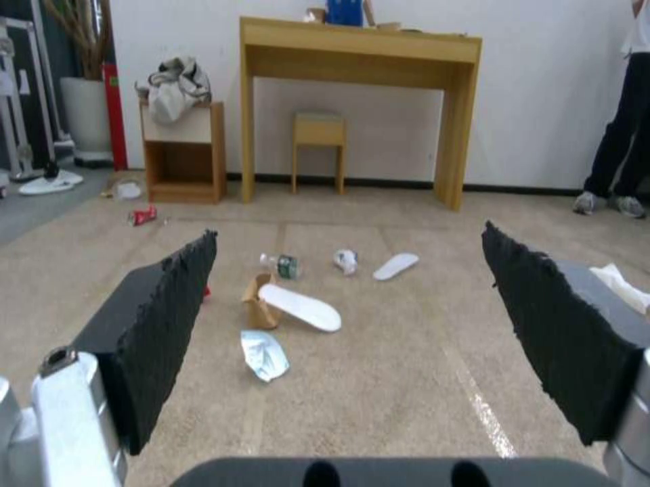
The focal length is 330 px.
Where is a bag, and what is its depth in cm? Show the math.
Location: (179, 85)
Endpoints: (160, 65), (186, 109)
Size in the image = √((186 - 160)² + (109 - 65)²) = 51 px
Physical size ≈ 26.5 cm
Distance from the camera = focal length · physical size / size in the image = 330 · 26.5 / 51 = 171.5 cm
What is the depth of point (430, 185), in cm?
254.0
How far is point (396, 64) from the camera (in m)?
2.186
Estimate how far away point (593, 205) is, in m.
2.273
